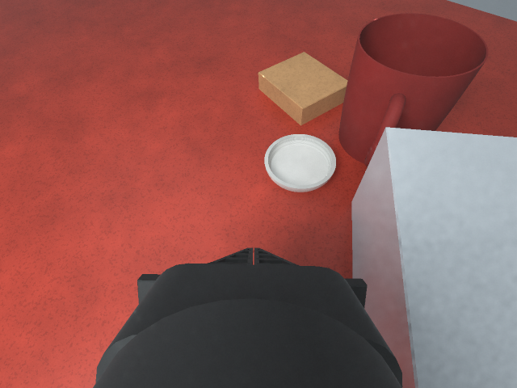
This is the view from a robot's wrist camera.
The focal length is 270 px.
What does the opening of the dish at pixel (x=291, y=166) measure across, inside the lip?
2.3 inches.
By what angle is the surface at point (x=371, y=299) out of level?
90 deg.
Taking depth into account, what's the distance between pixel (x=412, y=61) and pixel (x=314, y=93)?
3.5 inches.
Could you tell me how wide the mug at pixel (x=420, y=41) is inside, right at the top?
3.3 inches.
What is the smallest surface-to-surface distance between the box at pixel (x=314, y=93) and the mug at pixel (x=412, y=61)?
0.8 inches.
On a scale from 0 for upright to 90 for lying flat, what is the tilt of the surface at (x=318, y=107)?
0 deg.
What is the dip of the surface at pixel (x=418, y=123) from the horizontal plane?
88 deg.
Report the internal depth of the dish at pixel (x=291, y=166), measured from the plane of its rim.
0.4 inches.
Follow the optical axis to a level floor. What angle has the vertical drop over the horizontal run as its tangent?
57 deg.
